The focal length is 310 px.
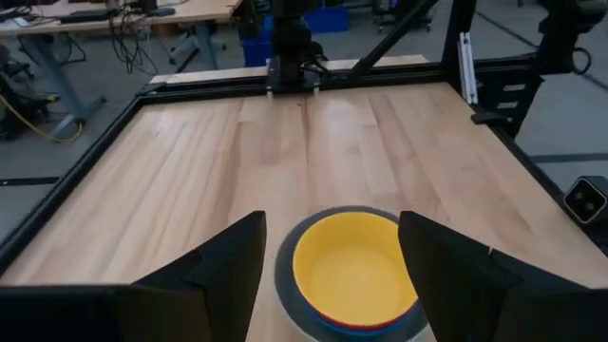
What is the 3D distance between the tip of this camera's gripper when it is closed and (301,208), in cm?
33.5

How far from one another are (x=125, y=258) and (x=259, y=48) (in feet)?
6.880

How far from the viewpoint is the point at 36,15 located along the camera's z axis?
1.993m

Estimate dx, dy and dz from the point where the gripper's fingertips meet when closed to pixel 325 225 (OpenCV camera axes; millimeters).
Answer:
(10, 36, 217)

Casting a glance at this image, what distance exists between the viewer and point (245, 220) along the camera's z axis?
97 mm

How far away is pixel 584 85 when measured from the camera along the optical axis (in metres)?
2.399

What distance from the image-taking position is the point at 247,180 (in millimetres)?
499

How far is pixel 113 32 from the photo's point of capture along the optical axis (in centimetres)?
184.8

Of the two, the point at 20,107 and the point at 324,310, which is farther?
the point at 20,107

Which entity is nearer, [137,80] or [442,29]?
[137,80]

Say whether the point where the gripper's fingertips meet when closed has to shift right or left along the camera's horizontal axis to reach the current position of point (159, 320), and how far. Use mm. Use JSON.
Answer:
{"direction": "left", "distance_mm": 31}

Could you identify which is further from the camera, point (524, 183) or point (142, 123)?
point (142, 123)

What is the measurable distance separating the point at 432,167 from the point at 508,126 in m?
0.207

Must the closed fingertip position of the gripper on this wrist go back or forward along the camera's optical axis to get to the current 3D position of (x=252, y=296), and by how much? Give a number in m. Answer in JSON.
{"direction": "back", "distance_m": 0.019}

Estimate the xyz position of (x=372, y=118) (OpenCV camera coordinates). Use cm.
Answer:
(13.4, -11.2, 62.4)

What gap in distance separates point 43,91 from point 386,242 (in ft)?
11.950

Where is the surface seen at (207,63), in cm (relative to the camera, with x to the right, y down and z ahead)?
(-79.0, -88.3, 244.6)

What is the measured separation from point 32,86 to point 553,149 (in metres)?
4.130

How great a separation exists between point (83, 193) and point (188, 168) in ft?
0.571

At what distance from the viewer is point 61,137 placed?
2.418m

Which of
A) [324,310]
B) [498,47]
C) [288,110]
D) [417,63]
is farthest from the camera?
[498,47]

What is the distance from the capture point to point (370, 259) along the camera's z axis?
0.322m

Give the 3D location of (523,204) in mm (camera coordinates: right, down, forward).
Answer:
(301, 43, 422)

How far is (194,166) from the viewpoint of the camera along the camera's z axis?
54.0cm

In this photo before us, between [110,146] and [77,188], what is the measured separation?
0.121 metres

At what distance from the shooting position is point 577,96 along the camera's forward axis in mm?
2270

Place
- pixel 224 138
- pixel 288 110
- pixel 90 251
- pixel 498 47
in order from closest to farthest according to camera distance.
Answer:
pixel 90 251 < pixel 224 138 < pixel 288 110 < pixel 498 47
